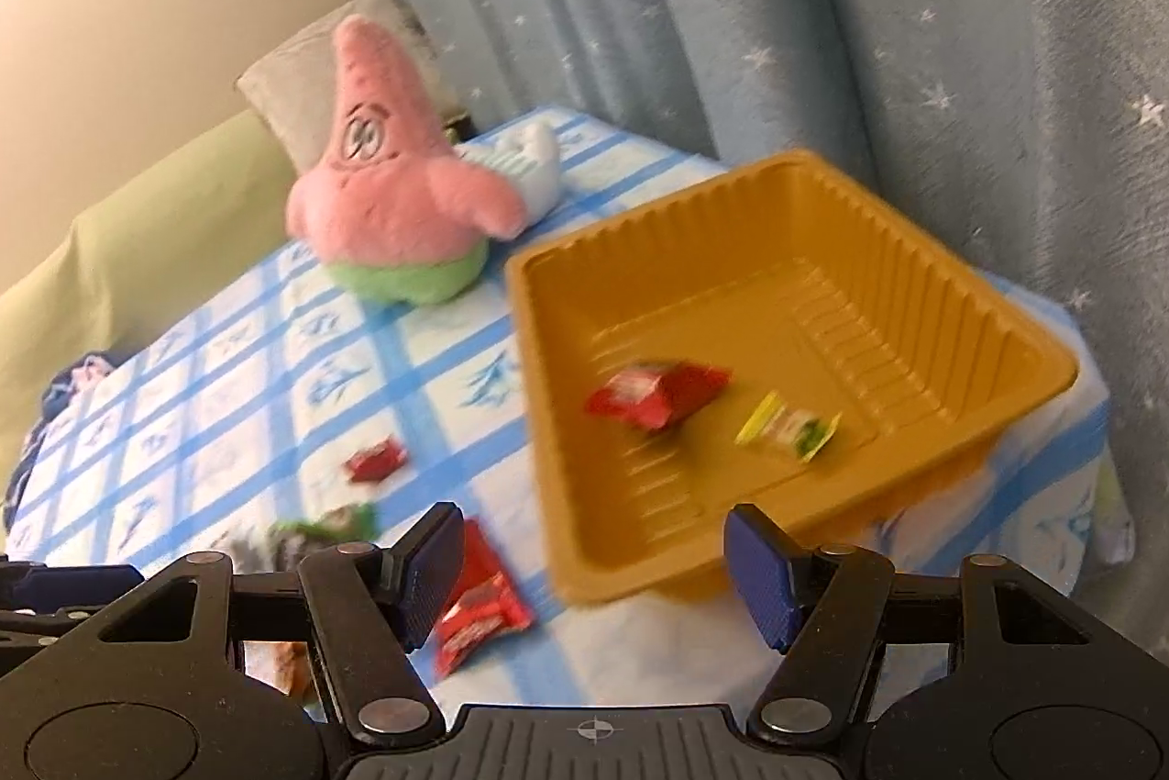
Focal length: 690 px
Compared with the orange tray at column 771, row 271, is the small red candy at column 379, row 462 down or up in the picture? Down
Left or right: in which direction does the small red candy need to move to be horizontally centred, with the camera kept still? Right
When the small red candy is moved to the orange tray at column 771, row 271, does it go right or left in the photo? Right
